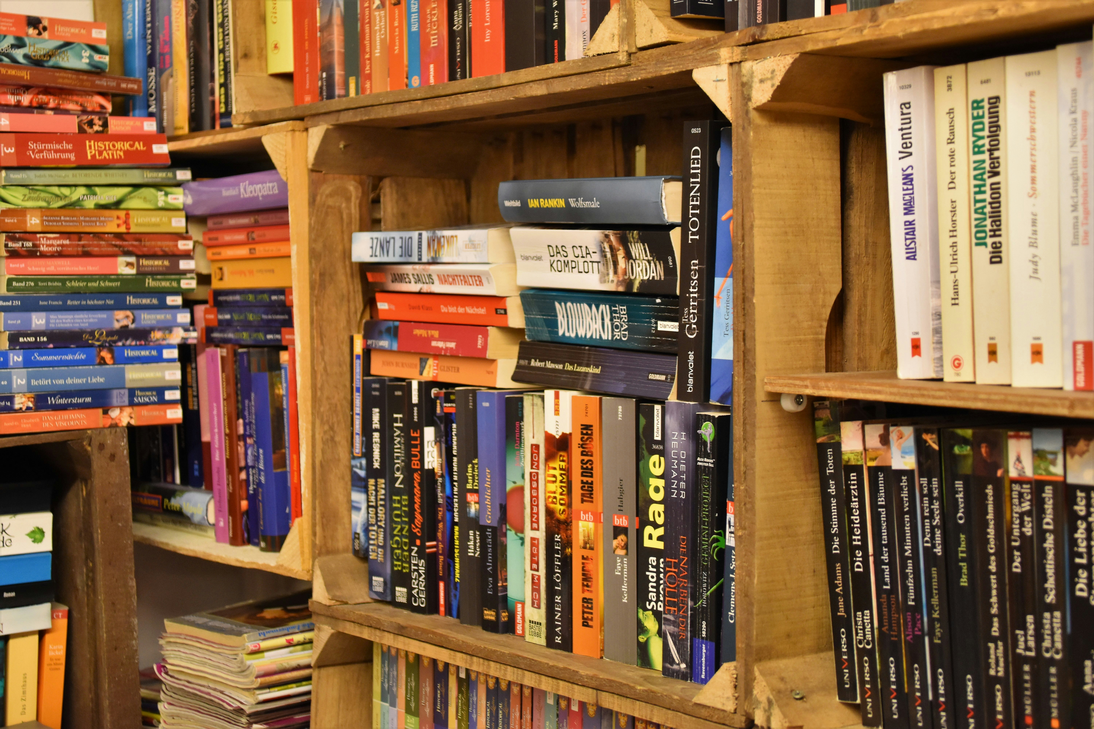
Query: Need depth of the black book near [837, 545] from the camera. Measure in centimetres. No need to be exact. Number only.
Result: 105
Query: Need depth of the orange book near [587, 528] from the camera. Measure in centimetres. No need to be exact. Number only.
Result: 119
Query: Need depth of the pink book near [218, 445] from the camera. Measure in centimetres. No need to be exact. Number only.
Result: 152
Query: Need depth of the white book near [1033, 219] from the camera. Measure in centimetres. No need to be exact. Number only.
Result: 95
Query: Need depth of the blue book near [723, 282] from the camera. Measure in centimetres. No need to be exact. Number only.
Result: 110
Query: Need depth of the spot at pixel [843, 187] from the camera. Measure in centimetres. No need to be exact. Number only.
Result: 112
Query: depth of the spot at pixel [743, 209]
Measure in centimetres. No need to be exact. Number only.
Result: 105
